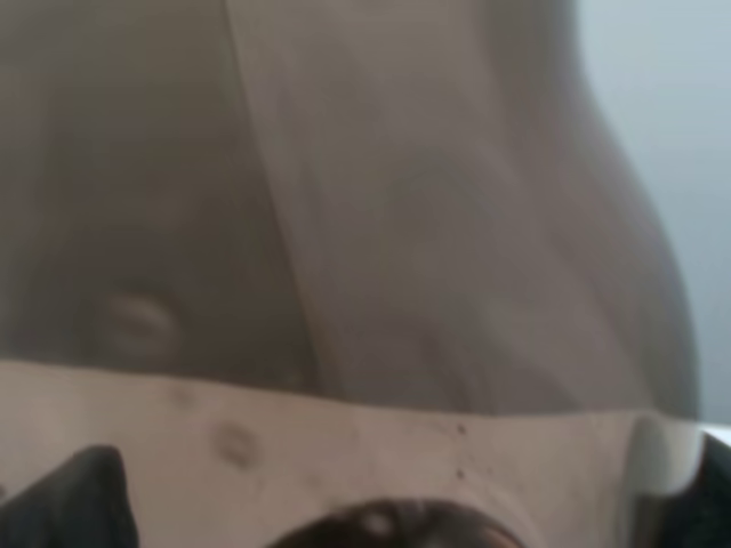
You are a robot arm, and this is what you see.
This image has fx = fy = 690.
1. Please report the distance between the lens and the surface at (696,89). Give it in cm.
Approximately 31.5 centimeters.
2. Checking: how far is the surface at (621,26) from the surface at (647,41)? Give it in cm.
Roughly 1.3 centimeters.
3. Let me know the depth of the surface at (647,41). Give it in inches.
It's roughly 12.5 inches from the lens.
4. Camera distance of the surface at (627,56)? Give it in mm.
It's roughly 320 millimeters from the lens.
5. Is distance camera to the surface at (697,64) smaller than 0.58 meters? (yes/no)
yes
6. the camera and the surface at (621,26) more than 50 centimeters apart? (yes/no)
no
